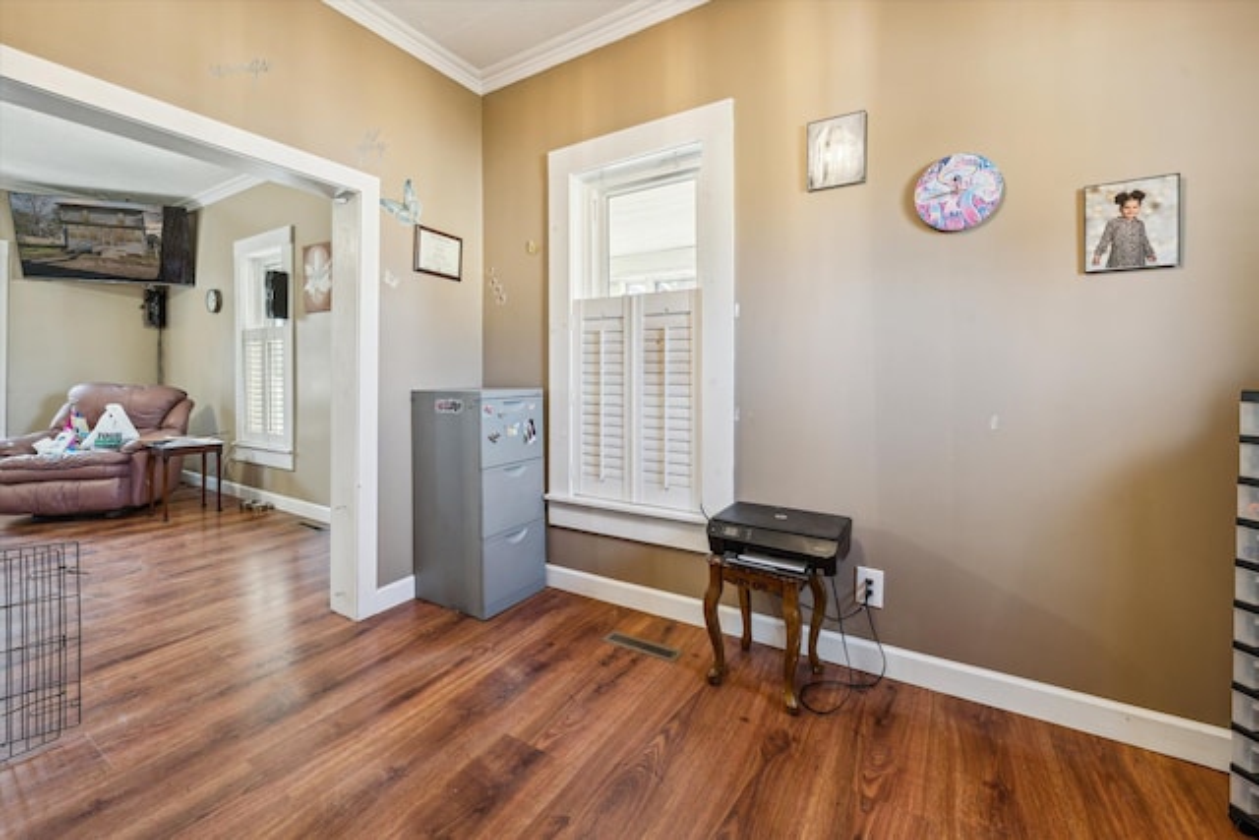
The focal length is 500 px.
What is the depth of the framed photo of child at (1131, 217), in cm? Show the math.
Edge pixels: (1081, 223), (1182, 223)
Physical size ≈ 29.3 cm
Size in the image = 1182 - 1081 = 101 px
Depth = focal length * physical size / size in the image = 500 * 29.3 / 101 = 145.0 cm
